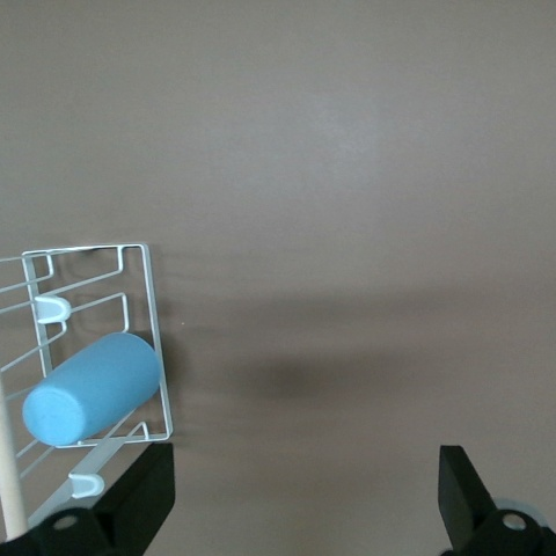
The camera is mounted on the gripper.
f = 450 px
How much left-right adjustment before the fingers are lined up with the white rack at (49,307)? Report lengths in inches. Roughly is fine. 8in left.
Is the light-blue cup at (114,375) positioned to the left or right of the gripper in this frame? Left.
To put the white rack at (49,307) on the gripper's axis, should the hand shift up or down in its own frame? Up.
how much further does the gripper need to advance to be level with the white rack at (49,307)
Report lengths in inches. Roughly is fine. 7in.
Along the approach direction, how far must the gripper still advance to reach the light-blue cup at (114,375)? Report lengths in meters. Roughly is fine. 0.23m.
